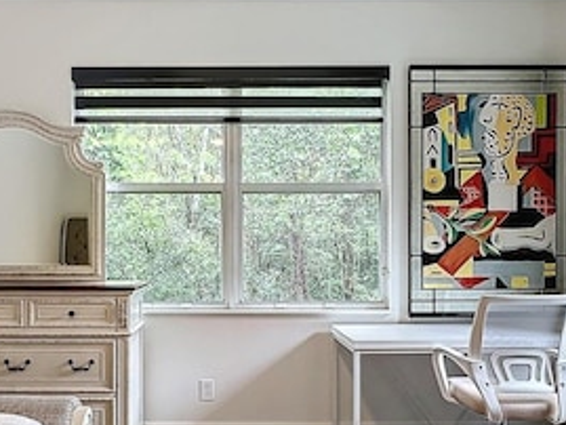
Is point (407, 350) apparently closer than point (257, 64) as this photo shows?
Yes

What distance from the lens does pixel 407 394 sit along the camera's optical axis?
12.2ft

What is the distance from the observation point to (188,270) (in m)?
3.75

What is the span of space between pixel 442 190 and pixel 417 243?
0.32 meters

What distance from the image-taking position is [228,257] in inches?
148

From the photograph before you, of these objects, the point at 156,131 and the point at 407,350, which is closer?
the point at 407,350

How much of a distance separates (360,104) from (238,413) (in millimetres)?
1885

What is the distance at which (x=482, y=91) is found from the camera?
151 inches

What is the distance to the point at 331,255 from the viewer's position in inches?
150

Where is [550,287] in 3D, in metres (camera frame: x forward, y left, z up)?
(3.78, -1.48, -0.42)

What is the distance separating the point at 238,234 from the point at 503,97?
5.47ft

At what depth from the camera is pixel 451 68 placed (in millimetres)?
3827

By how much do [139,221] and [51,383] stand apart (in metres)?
1.05

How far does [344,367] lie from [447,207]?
106 cm

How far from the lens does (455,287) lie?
376 centimetres

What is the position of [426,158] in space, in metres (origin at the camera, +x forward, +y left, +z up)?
(3.78, -0.79, 0.29)

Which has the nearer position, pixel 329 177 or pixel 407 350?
pixel 407 350

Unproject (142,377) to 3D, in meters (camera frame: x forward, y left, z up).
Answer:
(3.60, 0.79, -0.92)

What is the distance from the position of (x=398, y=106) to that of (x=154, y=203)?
4.88 ft

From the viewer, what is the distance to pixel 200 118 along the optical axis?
3.77 m

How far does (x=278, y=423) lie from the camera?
3683 millimetres
